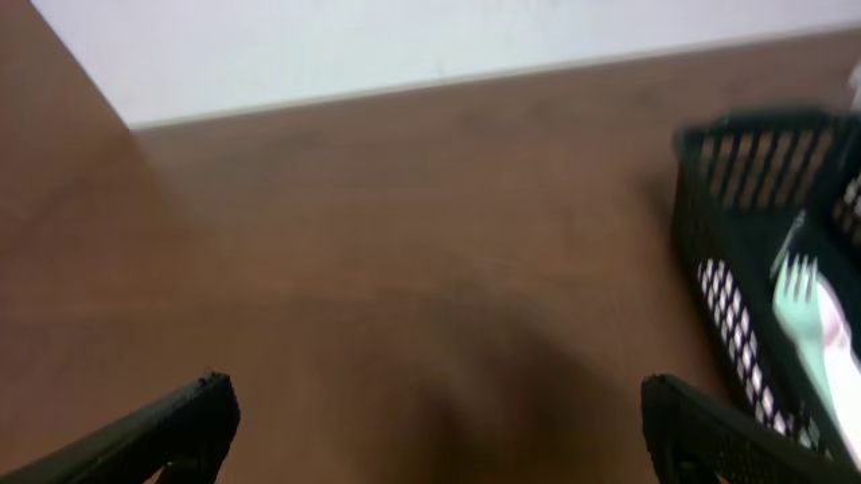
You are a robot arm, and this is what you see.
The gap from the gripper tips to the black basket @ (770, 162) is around 33 cm.
